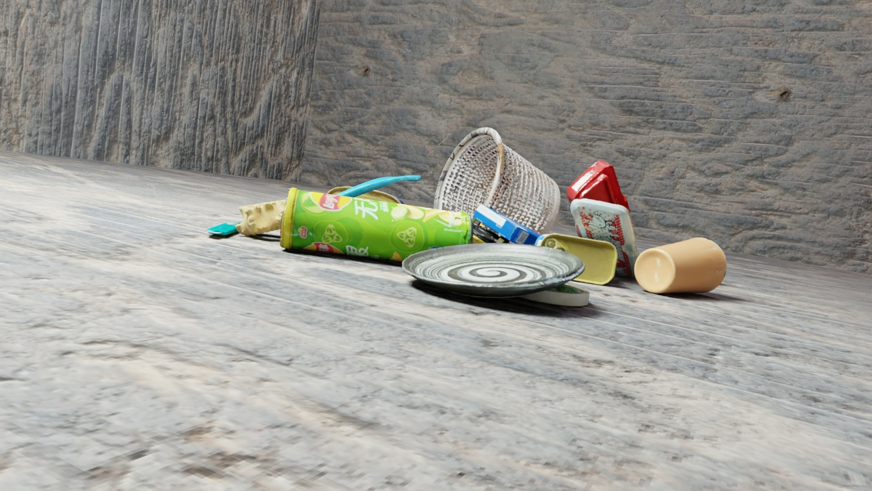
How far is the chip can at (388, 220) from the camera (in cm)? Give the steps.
Edges: (283, 214), (471, 242)
Actual size parallel to the image plane ≈ 22.3 cm
Apparent size = √((471 - 283)² + (242 - 214)²) = 190 px
Focal length ≈ 630 px
Depth = focal length × actual size / apparent size = 630 × 22.3 / 190 = 73.9 cm
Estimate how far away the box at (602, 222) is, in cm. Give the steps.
Edges: (596, 161), (630, 277)
Actual size parallel to the image plane ≈ 17.5 cm
Apparent size = √((630 - 596)² + (277 - 161)²) = 121 px
Depth = focal length × actual size / apparent size = 630 × 17.5 / 121 = 91.1 cm
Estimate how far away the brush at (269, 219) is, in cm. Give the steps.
Edges: (242, 217), (419, 180)
Actual size parallel to the image plane ≈ 24.0 cm
Apparent size = √((419 - 242)² + (217 - 180)²) = 181 px
Depth = focal length × actual size / apparent size = 630 × 24.0 / 181 = 83.5 cm
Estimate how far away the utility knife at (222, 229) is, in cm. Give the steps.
Edges: (207, 231), (236, 227)
Actual size parallel to the image plane ≈ 3.7 cm
Apparent size = √((236 - 207)² + (231 - 227)²) = 29 px
Depth = focal length × actual size / apparent size = 630 × 3.7 / 29 = 80.4 cm
